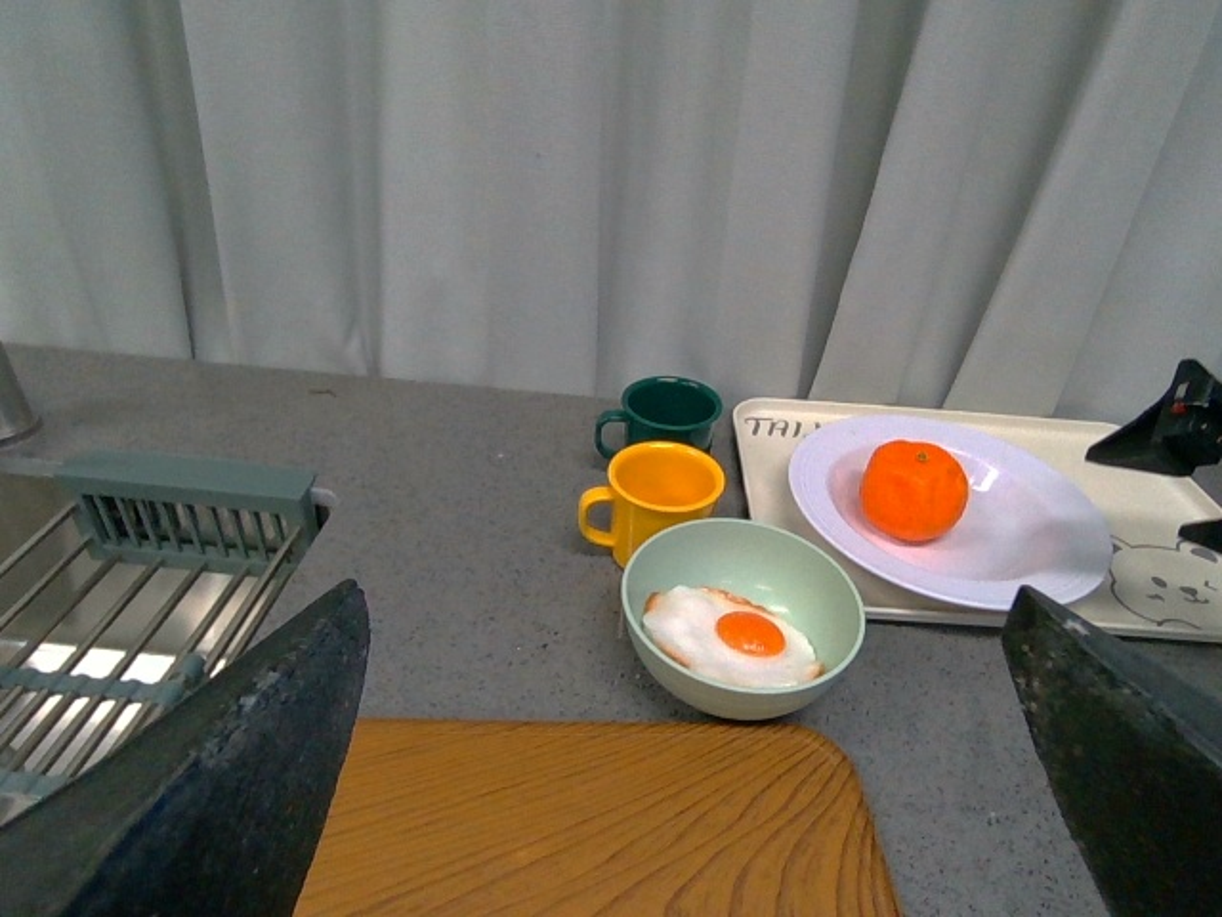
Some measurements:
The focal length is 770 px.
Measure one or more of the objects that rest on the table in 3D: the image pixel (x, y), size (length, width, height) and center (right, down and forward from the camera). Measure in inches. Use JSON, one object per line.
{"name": "light green bowl", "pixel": [772, 566], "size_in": [5.1, 5.1, 2.2], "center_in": [2.9, 4.0, 17.2]}

